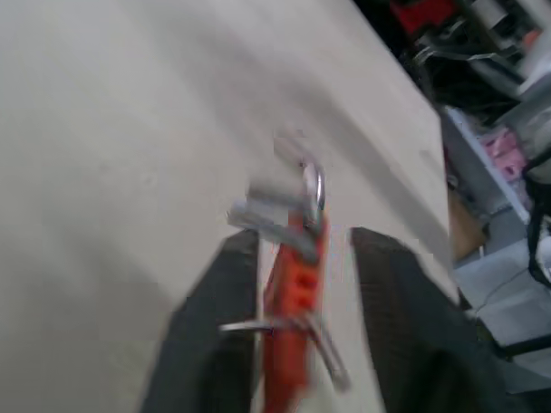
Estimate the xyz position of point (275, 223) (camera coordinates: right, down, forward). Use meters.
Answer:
(0.000, 0.004, 0.087)

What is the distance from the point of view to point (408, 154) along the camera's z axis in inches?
14.60

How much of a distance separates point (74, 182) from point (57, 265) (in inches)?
1.14

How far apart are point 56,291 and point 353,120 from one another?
28.0 centimetres

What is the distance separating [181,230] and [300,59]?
22.7cm

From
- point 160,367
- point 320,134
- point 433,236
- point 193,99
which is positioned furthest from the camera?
point 433,236

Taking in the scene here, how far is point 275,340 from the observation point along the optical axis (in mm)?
67

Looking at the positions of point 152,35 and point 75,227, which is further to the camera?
point 152,35

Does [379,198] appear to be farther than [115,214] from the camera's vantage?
Yes

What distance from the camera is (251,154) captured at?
0.19m

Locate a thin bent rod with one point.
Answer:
(324, 350)

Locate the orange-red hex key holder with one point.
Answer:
[290, 292]

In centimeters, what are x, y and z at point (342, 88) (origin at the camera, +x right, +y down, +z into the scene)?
(6.3, -11.2, 34.0)

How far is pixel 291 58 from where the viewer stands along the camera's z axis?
0.29m

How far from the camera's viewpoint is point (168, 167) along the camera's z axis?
0.14 meters

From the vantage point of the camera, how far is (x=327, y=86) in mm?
319

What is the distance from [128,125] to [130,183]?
0.091 feet

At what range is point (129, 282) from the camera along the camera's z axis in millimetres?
108

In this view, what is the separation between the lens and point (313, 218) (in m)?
0.09
